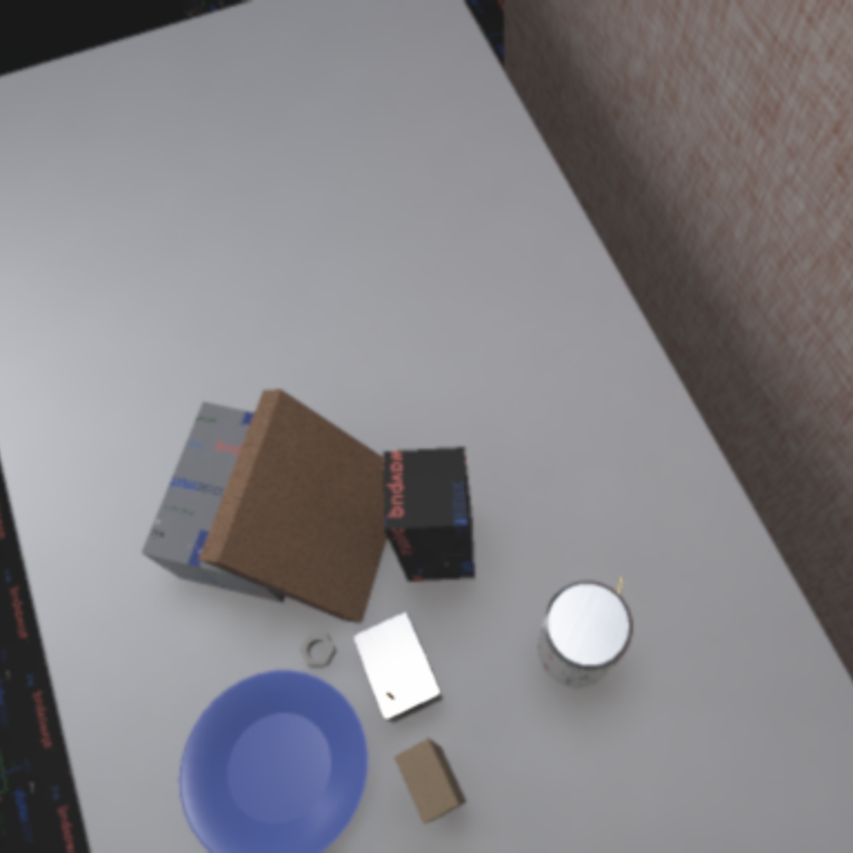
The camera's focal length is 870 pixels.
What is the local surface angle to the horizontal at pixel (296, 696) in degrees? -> 29
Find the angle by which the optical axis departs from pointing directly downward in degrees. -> 23
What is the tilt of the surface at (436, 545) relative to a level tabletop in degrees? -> 90
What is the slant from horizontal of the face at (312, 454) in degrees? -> 57
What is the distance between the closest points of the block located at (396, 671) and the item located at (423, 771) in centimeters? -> 3.4
